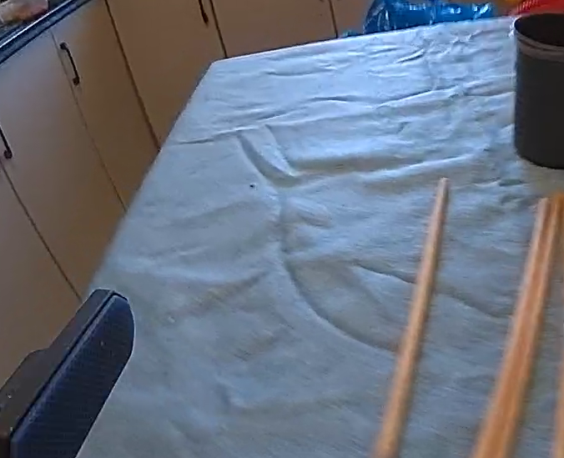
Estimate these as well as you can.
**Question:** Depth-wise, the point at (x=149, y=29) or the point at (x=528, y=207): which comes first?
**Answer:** point at (x=528, y=207)

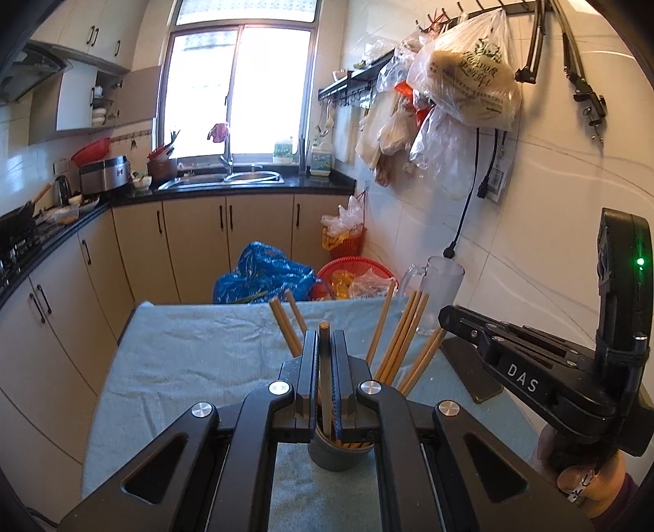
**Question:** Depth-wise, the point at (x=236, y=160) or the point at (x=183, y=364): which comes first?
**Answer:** point at (x=183, y=364)

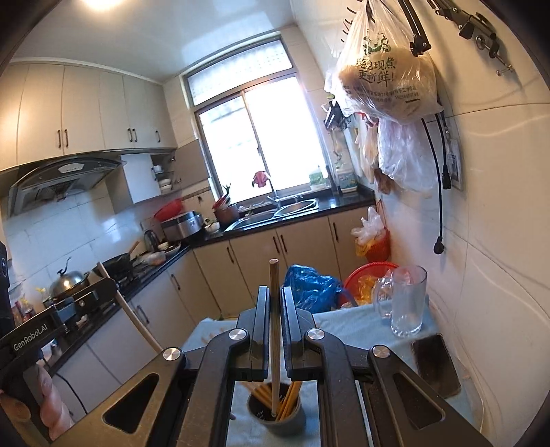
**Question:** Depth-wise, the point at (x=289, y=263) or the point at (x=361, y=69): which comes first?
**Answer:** point at (x=361, y=69)

